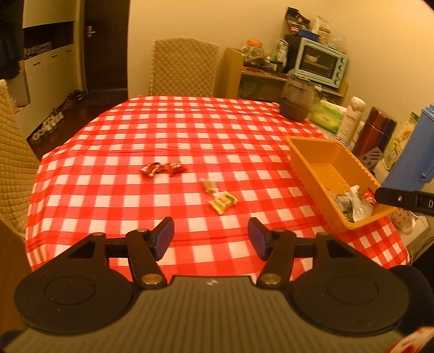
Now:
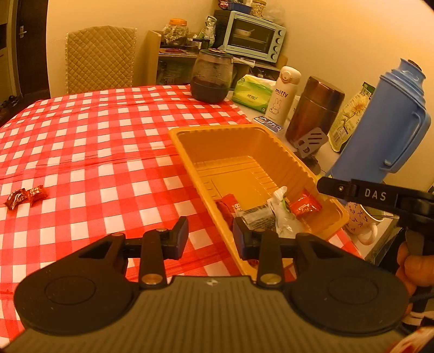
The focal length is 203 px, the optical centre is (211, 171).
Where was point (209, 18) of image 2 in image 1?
[282, 42]
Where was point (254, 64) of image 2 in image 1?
[320, 88]
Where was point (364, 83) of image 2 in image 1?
[412, 113]
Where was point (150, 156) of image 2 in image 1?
[264, 154]
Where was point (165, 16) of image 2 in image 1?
[241, 35]
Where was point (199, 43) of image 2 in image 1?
[275, 65]
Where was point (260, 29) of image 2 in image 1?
[325, 56]
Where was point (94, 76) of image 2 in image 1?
[178, 83]
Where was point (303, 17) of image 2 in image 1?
[362, 46]
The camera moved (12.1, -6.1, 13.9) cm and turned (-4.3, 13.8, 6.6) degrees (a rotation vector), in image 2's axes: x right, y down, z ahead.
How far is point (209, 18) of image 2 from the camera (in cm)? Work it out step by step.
Same point in image 1: (282, 42)
Lens distortion: too large to triangulate
Depth by eye ≈ 107.1 cm
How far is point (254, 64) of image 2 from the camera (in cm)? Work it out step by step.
Same point in image 1: (320, 88)
Lens distortion: too large to triangulate
Depth by eye ≈ 115.7 cm
